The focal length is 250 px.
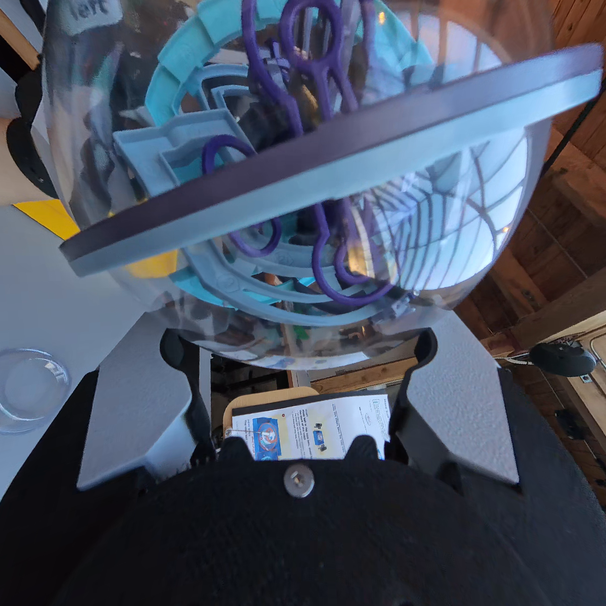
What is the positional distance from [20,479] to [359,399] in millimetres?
668

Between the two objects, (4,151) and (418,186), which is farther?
(4,151)

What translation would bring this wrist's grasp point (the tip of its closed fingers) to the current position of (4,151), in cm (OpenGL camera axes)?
(-28.3, 13.2, -9.0)

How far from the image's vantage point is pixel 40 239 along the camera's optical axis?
1.360 feet

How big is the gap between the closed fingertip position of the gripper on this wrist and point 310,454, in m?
0.53

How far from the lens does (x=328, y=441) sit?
574 mm

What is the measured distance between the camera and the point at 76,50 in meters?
0.06

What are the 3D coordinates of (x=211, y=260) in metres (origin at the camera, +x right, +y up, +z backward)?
(-0.023, 0.011, -0.065)

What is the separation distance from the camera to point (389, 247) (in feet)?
0.21

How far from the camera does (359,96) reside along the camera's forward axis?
51mm

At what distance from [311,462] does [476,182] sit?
74mm

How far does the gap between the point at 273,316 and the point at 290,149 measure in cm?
4.9

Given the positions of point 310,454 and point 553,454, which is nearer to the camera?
point 553,454

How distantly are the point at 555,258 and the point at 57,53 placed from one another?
3645 mm

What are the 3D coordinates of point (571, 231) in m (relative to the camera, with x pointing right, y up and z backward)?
(2.462, 0.656, -2.331)

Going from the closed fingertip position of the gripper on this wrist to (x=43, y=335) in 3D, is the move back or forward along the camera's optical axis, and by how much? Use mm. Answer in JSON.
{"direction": "forward", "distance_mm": 229}

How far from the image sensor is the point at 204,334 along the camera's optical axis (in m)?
0.08

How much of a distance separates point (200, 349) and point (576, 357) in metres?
2.98

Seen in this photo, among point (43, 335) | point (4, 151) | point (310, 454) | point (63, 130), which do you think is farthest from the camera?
point (310, 454)

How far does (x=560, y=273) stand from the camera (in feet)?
8.42

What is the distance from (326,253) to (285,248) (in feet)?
0.04

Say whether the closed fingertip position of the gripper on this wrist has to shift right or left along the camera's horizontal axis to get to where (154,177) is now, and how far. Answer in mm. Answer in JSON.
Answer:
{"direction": "left", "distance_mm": 32}

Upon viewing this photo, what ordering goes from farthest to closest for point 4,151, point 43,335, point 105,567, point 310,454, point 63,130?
point 310,454
point 43,335
point 4,151
point 63,130
point 105,567

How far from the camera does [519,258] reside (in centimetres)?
303.0

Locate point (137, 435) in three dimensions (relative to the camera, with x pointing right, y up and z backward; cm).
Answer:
(-4.0, -3.2, -6.2)

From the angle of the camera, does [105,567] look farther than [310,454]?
No

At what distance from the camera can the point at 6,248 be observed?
36.5 cm
